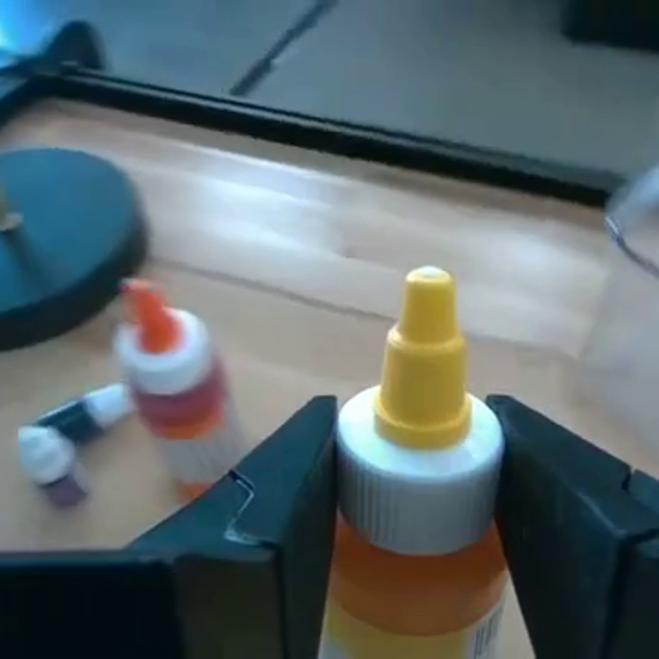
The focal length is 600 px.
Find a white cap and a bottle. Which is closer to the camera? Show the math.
White cap: at (46, 449), depth ≈ 24.2 cm
Bottle: at (420, 570), depth ≈ 9.1 cm
Comparison: 9.1 < 24.2
Closer to the camera: bottle
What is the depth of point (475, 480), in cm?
8.6
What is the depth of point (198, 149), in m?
0.426
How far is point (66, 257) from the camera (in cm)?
31.9
